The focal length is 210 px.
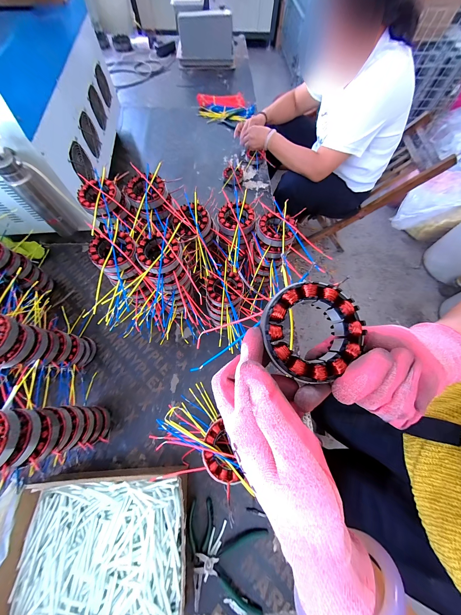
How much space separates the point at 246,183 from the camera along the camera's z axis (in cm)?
88.5

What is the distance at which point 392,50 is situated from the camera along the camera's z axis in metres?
0.608

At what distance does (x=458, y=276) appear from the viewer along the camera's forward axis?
3.972ft

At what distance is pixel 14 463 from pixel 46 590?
26.4 cm

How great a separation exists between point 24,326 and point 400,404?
0.608 meters

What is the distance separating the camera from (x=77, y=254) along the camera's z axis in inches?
28.78

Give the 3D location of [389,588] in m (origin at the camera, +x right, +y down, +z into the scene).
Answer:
(0.100, 0.177, 0.133)

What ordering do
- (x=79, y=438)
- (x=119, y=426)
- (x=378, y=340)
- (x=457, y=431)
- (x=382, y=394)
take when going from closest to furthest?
(x=382, y=394)
(x=378, y=340)
(x=457, y=431)
(x=79, y=438)
(x=119, y=426)

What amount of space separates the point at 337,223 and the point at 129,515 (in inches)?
54.07

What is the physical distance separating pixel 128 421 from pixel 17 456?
9.24 inches

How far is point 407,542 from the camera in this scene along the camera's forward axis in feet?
1.121

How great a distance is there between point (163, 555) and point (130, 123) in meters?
1.586

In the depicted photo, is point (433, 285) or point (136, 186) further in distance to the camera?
point (433, 285)

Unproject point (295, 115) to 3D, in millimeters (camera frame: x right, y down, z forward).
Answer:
(304, -902, 992)

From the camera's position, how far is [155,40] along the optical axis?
1326 millimetres

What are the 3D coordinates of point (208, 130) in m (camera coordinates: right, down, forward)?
(-0.106, -0.858, 1.024)

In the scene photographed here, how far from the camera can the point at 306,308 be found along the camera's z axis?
1258 mm

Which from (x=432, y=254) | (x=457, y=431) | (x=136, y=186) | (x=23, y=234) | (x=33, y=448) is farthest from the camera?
(x=432, y=254)

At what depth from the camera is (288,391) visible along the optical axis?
179 millimetres

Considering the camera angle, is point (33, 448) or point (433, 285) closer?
point (33, 448)

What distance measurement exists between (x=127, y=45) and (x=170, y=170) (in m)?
1.095

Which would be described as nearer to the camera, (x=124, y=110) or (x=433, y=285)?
(x=124, y=110)

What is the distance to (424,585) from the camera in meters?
0.335
